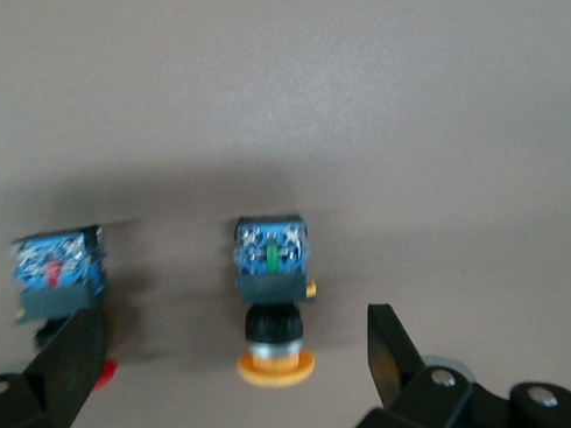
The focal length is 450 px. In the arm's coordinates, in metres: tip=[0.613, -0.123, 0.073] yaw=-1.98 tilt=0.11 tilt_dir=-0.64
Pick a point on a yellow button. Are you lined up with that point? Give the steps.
Yellow button: pixel (274, 306)
Going straight down, the gripper lands at: (239, 269)
Offset right in the image: about 0.017 m
Offset up in the image: about -0.020 m
Image right, in the arm's axes = (cos(yaw), sin(yaw)) = (cos(-1.98), sin(-1.98)) = (-0.398, -0.917)
Image up, in the arm's axes = (-sin(yaw), cos(yaw)) = (0.917, -0.398)
Move = offset right * image right + offset up * image up = 0.017 * (-0.398, -0.917) + (-0.020) * (0.917, -0.398) = (-0.025, -0.008) m
Goal = tip + move = (0.613, -0.123) + (-0.025, -0.008) = (0.588, -0.131) m
Length of the move = sqrt((-0.025)^2 + (-0.008)^2) = 0.026 m
Lined up (within 0.02 m)? 0.026 >= 0.02, so no
